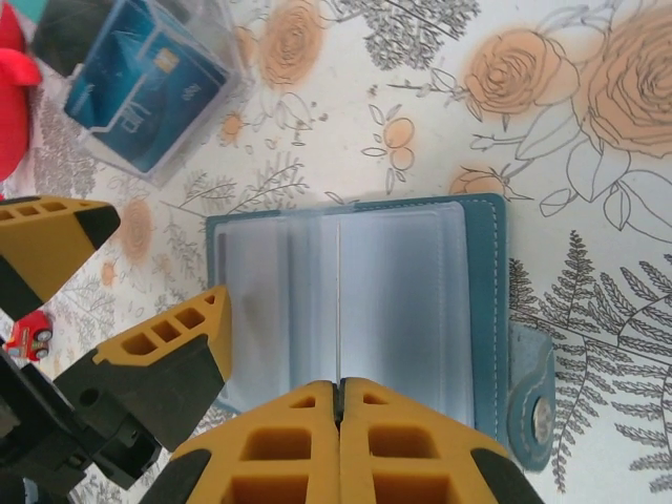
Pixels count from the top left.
You point straight at the blue credit card at x=148, y=79 after moving 9.6cm to the left and 5.8cm up.
Along the gripper's pointing direction, the blue credit card at x=148, y=79 lies ahead of the fingertips by 15.7cm.
